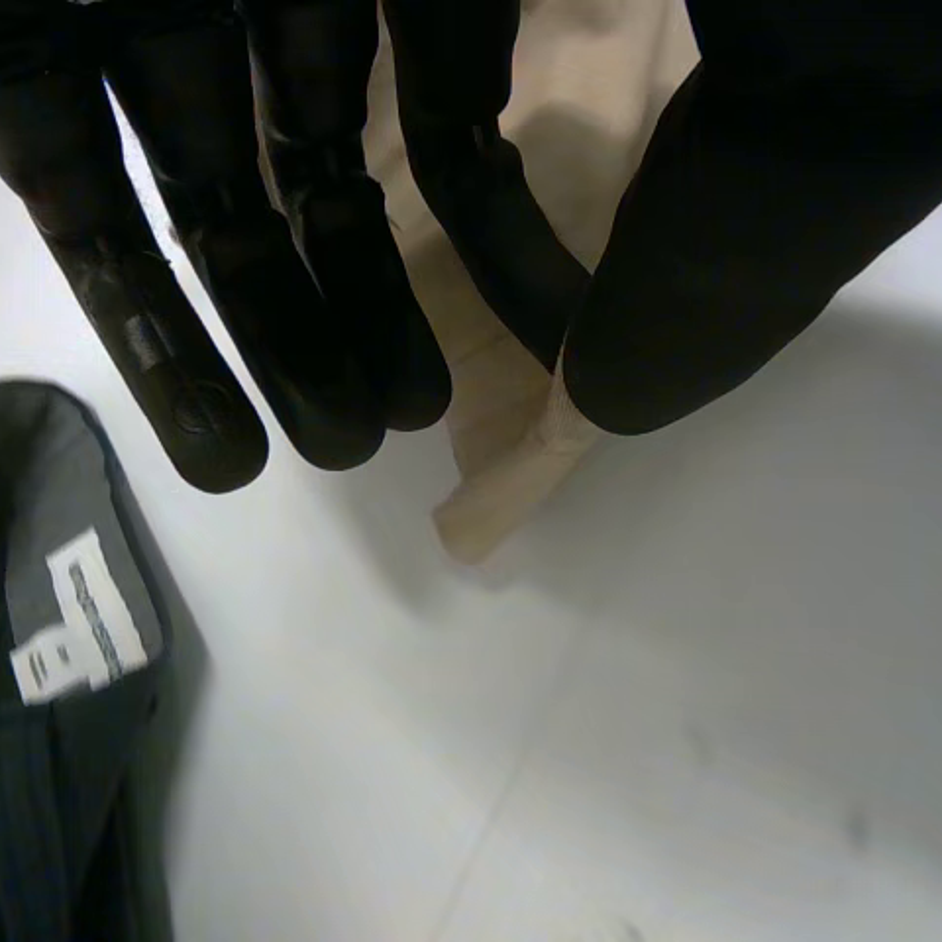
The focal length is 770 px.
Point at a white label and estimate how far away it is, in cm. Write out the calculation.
Position in the image: (97, 617)
Edge pixels: (65, 620), (122, 597)
Apparent size = √((122 - 65)² + (620 - 597)²) = 61 px
Physical size ≈ 1.7 cm
Depth = focal length × physical size / apparent size = 770 × 1.7 / 61 = 21.5 cm
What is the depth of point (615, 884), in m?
0.129
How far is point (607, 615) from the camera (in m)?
0.144
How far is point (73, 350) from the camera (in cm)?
31.3
